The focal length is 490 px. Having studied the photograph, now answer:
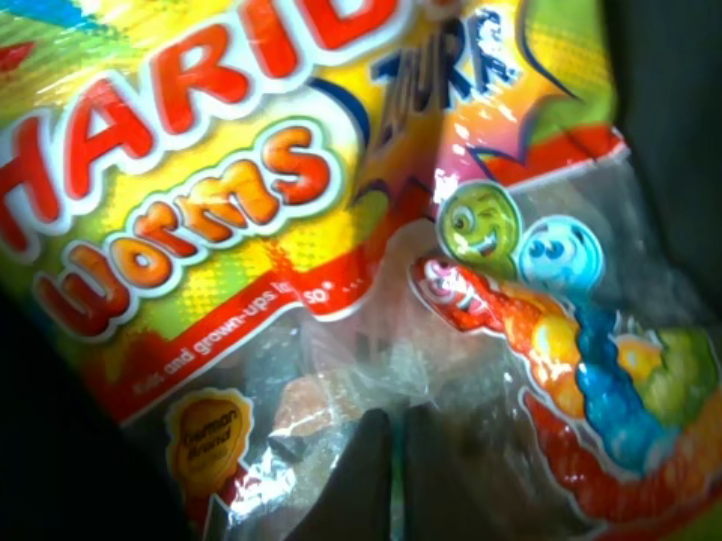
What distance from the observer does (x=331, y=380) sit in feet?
0.321

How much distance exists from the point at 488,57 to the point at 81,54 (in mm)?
76

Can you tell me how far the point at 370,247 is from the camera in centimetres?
9.5

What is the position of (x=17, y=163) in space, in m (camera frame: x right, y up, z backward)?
(-0.064, 0.020, -0.093)

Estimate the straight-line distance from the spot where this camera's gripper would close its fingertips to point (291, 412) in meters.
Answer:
0.021

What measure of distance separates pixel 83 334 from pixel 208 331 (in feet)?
0.083

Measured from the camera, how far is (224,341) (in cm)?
9.9

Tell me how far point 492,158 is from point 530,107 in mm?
12

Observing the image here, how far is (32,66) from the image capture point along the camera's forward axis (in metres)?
0.092

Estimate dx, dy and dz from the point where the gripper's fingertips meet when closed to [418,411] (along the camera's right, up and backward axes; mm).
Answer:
(6, 7, -1)

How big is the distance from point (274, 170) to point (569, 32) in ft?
0.215

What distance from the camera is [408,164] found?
9.6 cm

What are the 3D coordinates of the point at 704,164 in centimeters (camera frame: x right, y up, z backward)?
(7.9, 2.4, -10.7)

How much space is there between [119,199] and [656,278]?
0.110 meters

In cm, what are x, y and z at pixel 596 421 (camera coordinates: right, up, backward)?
(4.5, -2.9, -9.0)

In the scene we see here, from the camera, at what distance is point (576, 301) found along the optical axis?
98 mm

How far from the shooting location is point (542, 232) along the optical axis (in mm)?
100

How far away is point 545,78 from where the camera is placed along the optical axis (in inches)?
3.76

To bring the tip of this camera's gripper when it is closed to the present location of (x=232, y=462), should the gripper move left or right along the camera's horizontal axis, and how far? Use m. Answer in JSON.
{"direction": "left", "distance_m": 0.031}

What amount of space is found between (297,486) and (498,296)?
55 mm

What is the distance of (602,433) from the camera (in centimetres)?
9.0
